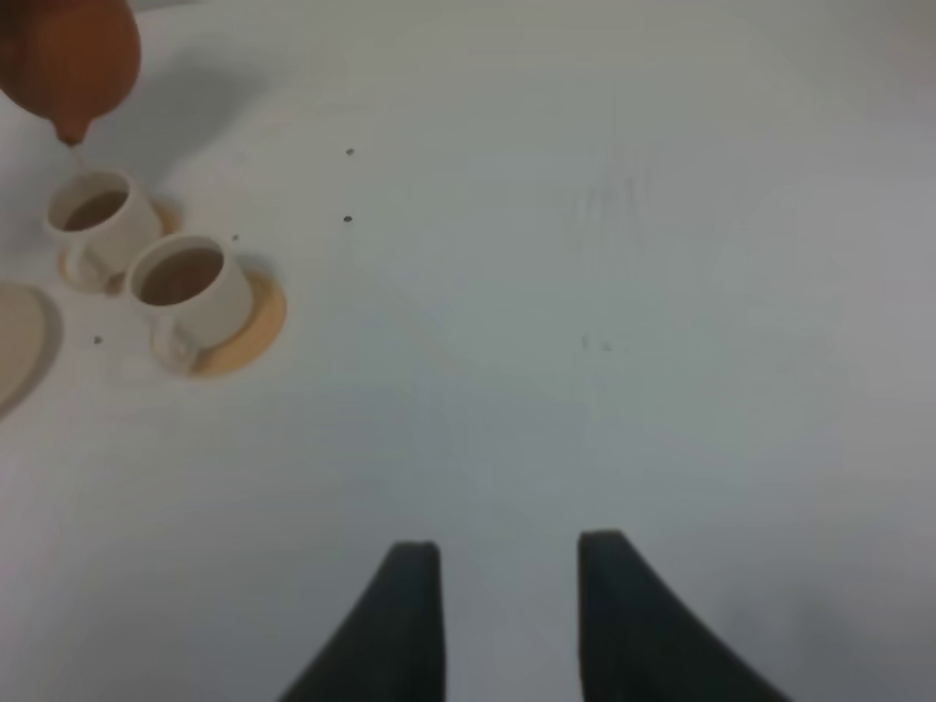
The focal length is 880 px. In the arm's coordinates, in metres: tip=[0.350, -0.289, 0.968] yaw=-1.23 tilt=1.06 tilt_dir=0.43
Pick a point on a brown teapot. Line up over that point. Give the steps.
Brown teapot: pixel (69, 51)
Going straight down, the gripper lands: below the image
Error right in the image ≈ -0.218 m
Error up in the image ≈ 0.343 m
Image right, in the arm's axes = (cos(yaw), sin(yaw)) = (cos(-1.23), sin(-1.23)) = (0.334, -0.942)
Image up, in the arm's axes = (-sin(yaw), cos(yaw)) = (0.942, 0.334)
Move = error right * image right + error up * image up = -0.218 * (0.334, -0.942) + 0.343 * (0.942, 0.334) = (0.250, 0.320) m
Goal = tip + move = (0.350, -0.289) + (0.250, 0.320) = (0.600, 0.031) m
Length of the move = sqrt(0.250^2 + 0.320^2) = 0.406 m
Already lined up (within 0.02 m)? 0.406 >= 0.02, so no
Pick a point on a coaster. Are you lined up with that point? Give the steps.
Coaster: pixel (244, 347)
Going straight down, the gripper lands: below the image
Error right in the image ≈ -0.160 m
Error up in the image ≈ 0.249 m
Image right, in the arm's axes = (cos(yaw), sin(yaw)) = (cos(-1.23), sin(-1.23)) = (0.334, -0.942)
Image up, in the arm's axes = (-sin(yaw), cos(yaw)) = (0.942, 0.334)
Move = error right * image right + error up * image up = -0.160 * (0.334, -0.942) + 0.249 * (0.942, 0.334) = (0.181, 0.234) m
Goal = tip + move = (0.350, -0.289) + (0.181, 0.234) = (0.531, -0.055) m
Length of the move = sqrt(0.181^2 + 0.234^2) = 0.296 m
Lined up (within 0.02 m)? 0.296 >= 0.02, so no
